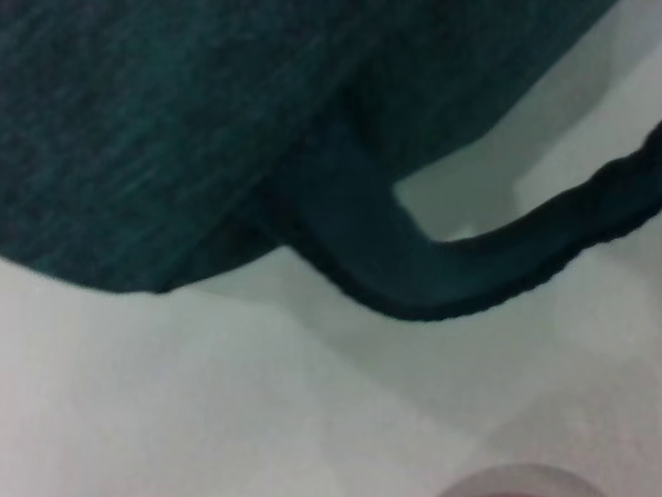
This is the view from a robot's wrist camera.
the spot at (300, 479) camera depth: 26.0 cm.
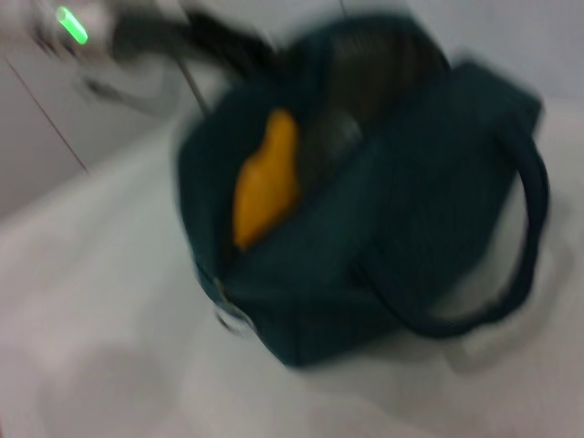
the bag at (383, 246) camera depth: 30.4 cm.
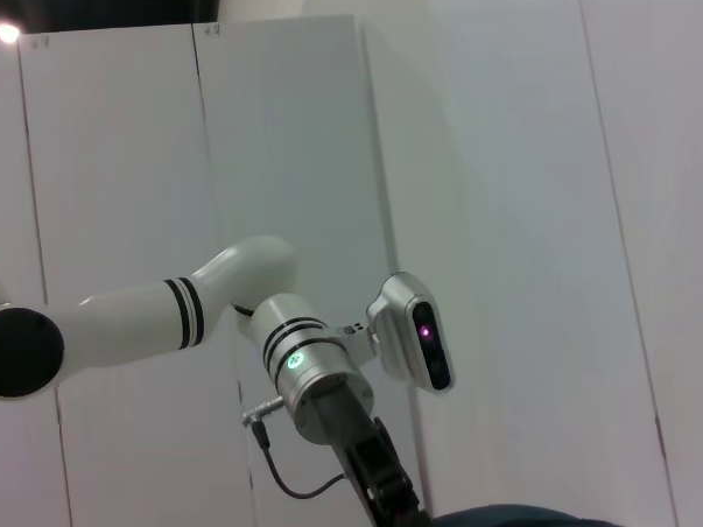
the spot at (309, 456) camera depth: 148.5 cm.
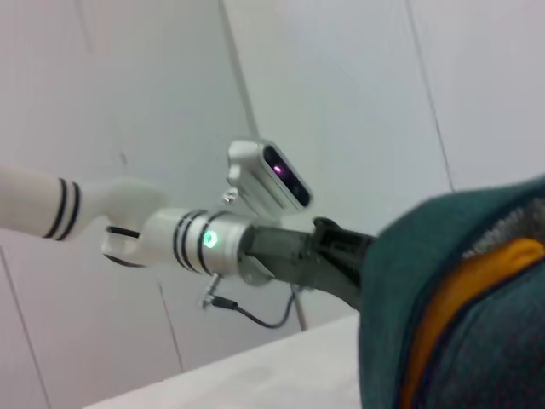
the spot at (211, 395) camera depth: 65.0 cm.
